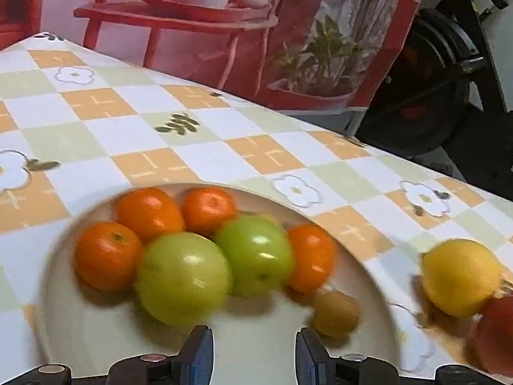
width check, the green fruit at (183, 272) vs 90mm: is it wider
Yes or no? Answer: no
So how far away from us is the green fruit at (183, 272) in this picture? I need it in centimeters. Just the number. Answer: 21.4
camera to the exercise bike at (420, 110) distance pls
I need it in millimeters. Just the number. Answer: 1348
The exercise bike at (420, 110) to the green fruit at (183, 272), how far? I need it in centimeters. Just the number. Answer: 132.3
